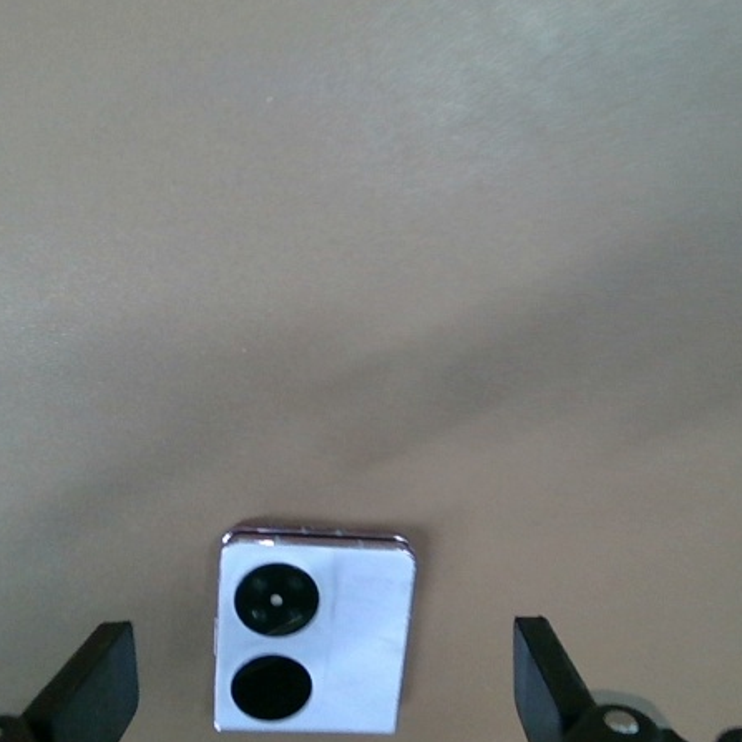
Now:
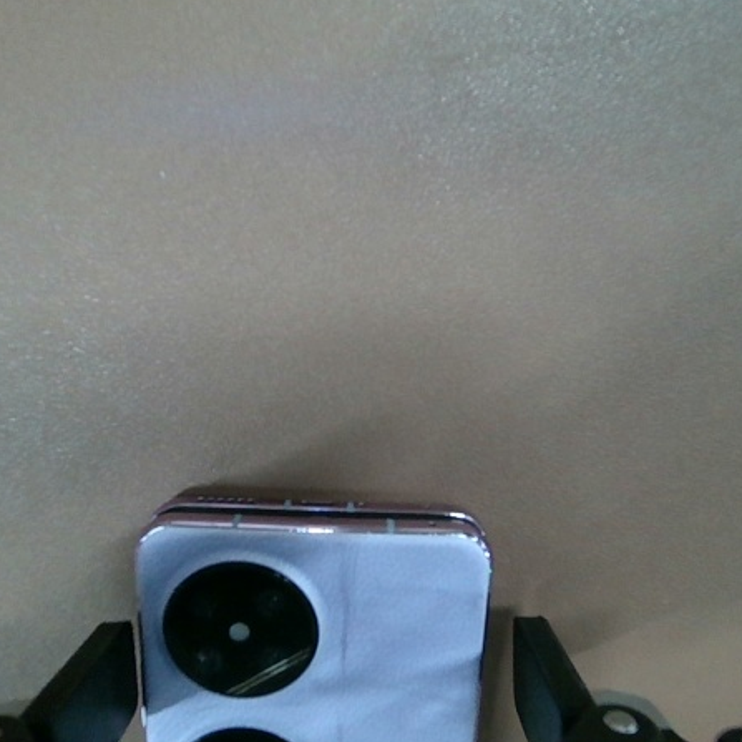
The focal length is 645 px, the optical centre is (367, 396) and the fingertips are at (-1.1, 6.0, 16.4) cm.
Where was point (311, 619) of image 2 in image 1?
[316, 594]
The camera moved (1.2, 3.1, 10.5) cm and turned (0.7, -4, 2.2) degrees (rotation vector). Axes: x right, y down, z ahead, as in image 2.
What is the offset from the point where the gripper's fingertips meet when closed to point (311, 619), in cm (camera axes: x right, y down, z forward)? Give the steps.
Match in image 1: (316, 594)
Lens distortion: small
Corrected for the turn = (316, 594) rotated by (-0.7, 4, -2.2) degrees = (369, 603)
Disparity in x = 369 - 311 = 58 px
Pixels from centre = 369 - 367 = 2 px
Depth = (focal length * move right - pixels from centre * move ahead) / disparity = (645 * 1.2 - 2 * 10.5) / 58 = (774 - 21) / 58 = 753 / 58 = 13.0 cm
Right of the camera = (x - centre x) * depth / focal length = (311 - 367) * 13.0 / 645 = -1.1 cm
Down from the camera = (y - centre y) * depth / focal length = (619 - 396) * 13.0 / 645 = 4.5 cm
From the fingertips = (right, down, depth) - fingertips = (-1.1, 4.5, 13.0) - (-1.1, 6.0, 16.4) = (0.0, -1.5, -3.4) cm
Between the fingers? no
